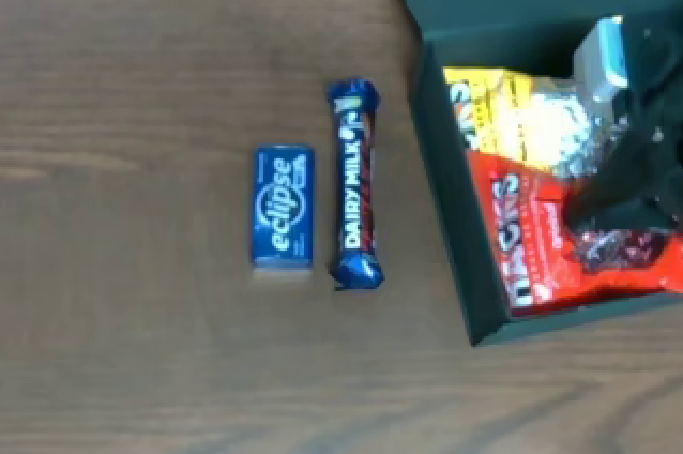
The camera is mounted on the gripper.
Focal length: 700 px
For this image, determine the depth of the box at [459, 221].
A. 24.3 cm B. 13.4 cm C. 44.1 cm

C.

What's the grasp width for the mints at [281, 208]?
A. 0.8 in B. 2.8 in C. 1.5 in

C.

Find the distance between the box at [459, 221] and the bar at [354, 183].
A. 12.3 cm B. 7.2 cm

B.

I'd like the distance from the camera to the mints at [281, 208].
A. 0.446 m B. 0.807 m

A.

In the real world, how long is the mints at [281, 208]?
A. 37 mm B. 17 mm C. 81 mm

C.

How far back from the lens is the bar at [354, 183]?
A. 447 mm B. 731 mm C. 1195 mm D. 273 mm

A.

